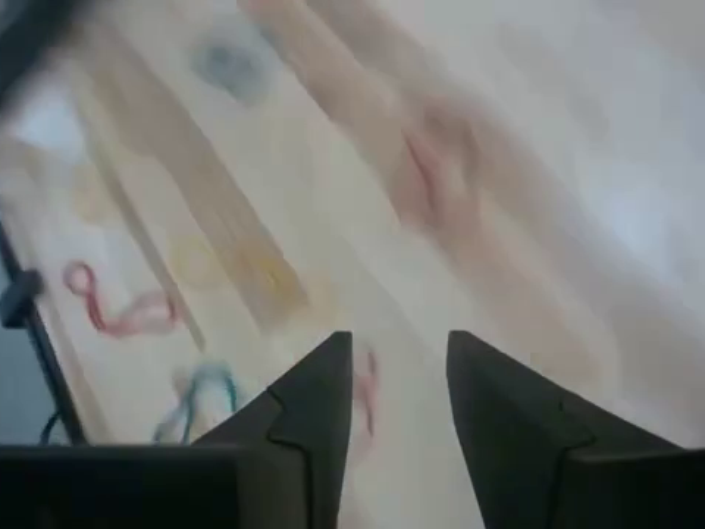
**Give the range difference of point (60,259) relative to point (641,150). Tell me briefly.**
Approximately 0.17 metres.

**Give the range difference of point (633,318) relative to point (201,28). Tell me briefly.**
Approximately -0.16 metres.

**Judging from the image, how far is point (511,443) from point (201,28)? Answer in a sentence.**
The distance is about 0.45 metres.

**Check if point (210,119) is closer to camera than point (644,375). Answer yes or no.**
No

